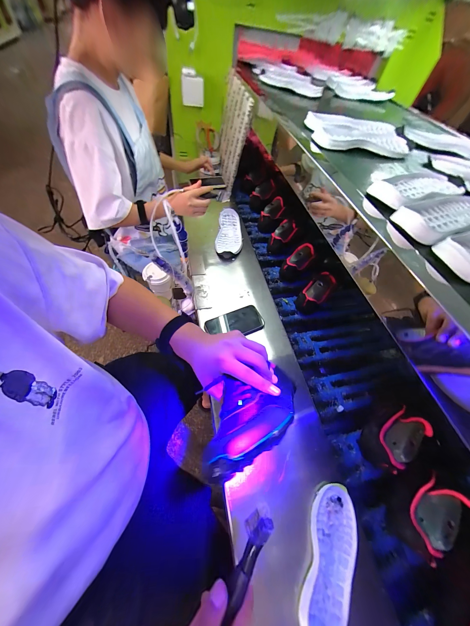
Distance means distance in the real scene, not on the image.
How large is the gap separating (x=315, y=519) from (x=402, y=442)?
0.235 m

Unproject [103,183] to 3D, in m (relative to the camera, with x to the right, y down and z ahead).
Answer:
(-0.352, -0.347, 0.566)

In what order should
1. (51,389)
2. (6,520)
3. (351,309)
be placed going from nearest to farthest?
(6,520)
(51,389)
(351,309)

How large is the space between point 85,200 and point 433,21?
5.388ft

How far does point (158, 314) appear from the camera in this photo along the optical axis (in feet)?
1.291

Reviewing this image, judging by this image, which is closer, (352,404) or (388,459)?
(388,459)

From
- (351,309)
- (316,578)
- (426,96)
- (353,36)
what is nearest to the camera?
(316,578)

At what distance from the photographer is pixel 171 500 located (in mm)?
508

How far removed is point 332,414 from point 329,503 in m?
0.191

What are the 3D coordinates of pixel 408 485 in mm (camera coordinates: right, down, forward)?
(369, 366, 450)

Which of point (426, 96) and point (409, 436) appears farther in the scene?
point (426, 96)

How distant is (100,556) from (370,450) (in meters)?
0.528

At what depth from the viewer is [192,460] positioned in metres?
1.030

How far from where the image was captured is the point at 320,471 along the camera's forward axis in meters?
0.442

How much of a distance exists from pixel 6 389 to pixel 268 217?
0.918 m

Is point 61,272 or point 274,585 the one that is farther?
point 274,585

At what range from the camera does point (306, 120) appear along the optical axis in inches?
25.48

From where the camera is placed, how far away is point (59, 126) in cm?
56.1

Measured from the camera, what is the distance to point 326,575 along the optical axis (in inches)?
13.86

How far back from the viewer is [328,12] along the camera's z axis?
764mm

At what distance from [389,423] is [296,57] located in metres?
1.728

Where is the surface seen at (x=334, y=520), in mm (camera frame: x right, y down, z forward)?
(185, 387, 396)

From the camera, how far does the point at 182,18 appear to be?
1.675ft
